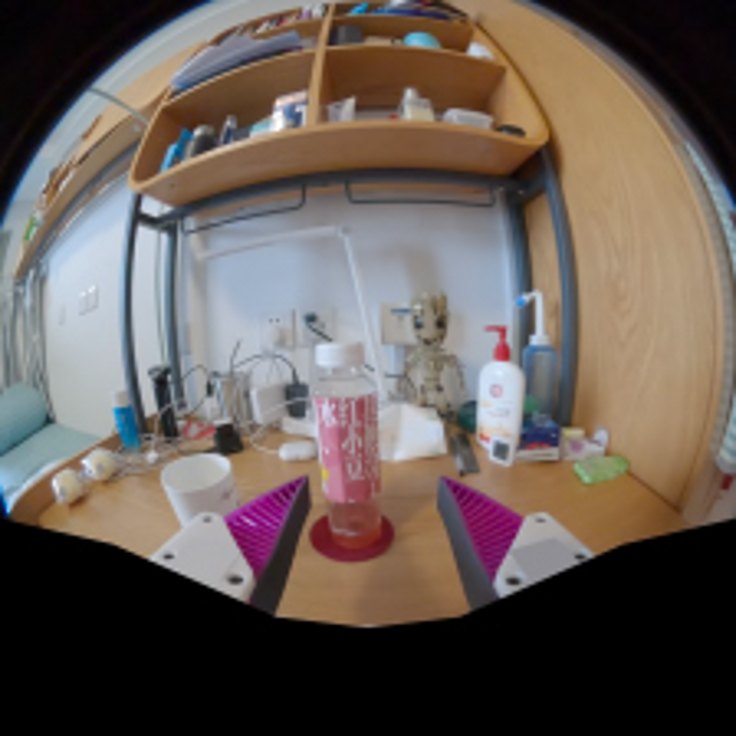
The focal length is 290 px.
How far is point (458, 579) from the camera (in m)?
0.19
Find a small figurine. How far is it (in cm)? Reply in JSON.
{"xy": [432, 317], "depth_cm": 45.3}
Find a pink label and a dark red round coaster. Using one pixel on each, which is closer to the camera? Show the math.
Pink label: pixel (346, 428), depth ≈ 21.1 cm
Dark red round coaster: pixel (320, 533), depth ≈ 26.1 cm
Compare the depths: 21.1 < 26.1
Closer: pink label
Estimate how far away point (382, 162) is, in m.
0.43
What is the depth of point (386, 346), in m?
0.60
